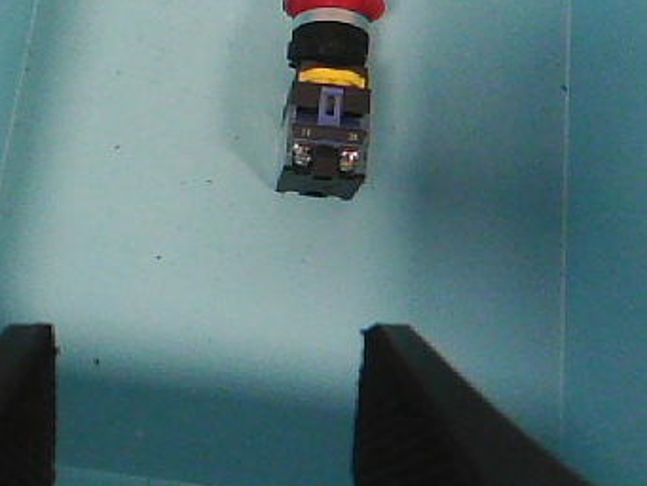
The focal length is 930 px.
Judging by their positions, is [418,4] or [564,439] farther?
[418,4]

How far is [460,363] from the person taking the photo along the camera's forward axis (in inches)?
13.86

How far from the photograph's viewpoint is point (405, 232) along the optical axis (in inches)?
14.13

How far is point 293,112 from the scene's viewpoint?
0.327 m

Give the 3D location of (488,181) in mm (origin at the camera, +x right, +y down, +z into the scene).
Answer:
(62, -24, 367)

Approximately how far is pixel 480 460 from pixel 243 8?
0.309 metres

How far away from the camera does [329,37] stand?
0.334m

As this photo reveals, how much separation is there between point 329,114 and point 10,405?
0.805 ft

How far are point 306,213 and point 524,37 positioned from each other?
0.115m

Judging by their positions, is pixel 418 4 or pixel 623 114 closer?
pixel 623 114

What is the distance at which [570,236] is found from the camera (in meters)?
0.364

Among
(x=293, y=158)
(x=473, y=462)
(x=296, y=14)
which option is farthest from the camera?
(x=296, y=14)

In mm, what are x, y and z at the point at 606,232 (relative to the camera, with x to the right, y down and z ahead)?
(95, -4, 335)

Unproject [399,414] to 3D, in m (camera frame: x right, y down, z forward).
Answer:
(0.007, 0.017, 0.097)

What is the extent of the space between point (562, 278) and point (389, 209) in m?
0.067

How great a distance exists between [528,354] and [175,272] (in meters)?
0.131

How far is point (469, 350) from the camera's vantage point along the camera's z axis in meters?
0.353

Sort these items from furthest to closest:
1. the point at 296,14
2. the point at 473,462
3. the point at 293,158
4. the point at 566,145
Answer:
the point at 566,145
the point at 296,14
the point at 293,158
the point at 473,462

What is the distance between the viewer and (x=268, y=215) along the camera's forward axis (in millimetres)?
353

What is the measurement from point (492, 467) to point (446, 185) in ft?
0.937

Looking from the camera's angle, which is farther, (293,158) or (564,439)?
(564,439)

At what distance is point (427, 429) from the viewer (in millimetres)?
91

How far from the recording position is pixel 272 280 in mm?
348
